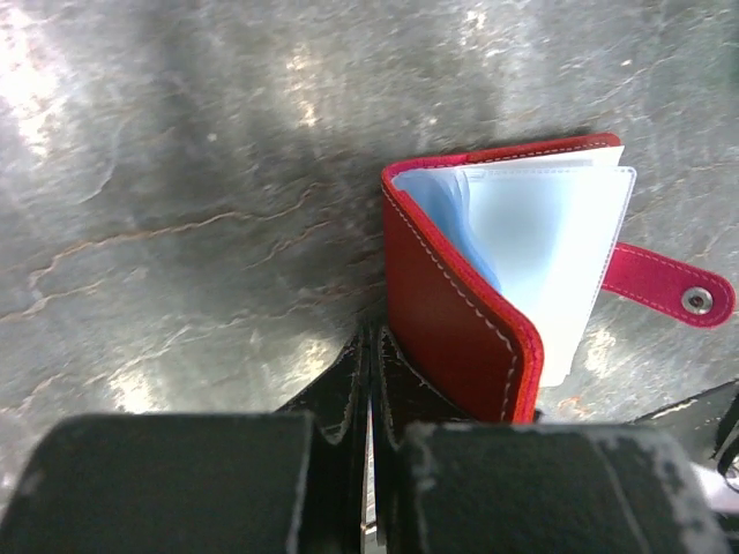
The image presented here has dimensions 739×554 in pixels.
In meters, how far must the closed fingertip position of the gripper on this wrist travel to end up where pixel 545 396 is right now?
0.117

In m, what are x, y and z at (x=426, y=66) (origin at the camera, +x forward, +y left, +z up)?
(0.116, -0.013, 0.055)

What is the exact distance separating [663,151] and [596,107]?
44 mm

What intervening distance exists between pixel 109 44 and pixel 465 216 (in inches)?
3.71

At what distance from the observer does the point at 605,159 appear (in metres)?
0.143

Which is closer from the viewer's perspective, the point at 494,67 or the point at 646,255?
the point at 494,67

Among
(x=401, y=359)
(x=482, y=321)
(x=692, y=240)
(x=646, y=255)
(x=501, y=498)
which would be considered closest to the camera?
(x=501, y=498)

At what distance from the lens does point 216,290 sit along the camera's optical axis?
0.123m

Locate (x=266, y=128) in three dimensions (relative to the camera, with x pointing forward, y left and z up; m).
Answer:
(0.108, 0.026, 0.036)

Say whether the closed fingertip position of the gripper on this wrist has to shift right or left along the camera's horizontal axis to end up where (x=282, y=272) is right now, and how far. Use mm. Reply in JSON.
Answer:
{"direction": "left", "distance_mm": 25}

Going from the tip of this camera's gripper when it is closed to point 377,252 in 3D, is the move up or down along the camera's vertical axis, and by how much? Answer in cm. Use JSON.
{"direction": "up", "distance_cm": 2.8}

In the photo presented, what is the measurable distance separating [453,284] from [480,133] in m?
0.062

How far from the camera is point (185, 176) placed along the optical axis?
0.106 meters

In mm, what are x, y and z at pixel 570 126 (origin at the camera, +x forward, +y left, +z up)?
(145, -63, 49)

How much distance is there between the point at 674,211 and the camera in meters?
0.190

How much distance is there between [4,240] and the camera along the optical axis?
0.318 ft

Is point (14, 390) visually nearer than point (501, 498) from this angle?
No

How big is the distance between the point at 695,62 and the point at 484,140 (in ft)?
0.283

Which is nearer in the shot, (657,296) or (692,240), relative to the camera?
(657,296)

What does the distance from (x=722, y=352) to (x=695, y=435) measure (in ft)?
0.288

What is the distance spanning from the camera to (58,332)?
11.1 cm

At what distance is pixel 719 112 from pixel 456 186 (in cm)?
12.3

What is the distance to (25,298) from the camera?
104 millimetres

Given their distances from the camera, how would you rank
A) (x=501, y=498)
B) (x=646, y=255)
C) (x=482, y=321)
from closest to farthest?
(x=501, y=498) → (x=482, y=321) → (x=646, y=255)

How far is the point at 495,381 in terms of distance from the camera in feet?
0.273

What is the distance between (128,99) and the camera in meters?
0.094

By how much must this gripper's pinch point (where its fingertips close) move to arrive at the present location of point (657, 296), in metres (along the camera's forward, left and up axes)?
(0.004, -0.098, 0.014)
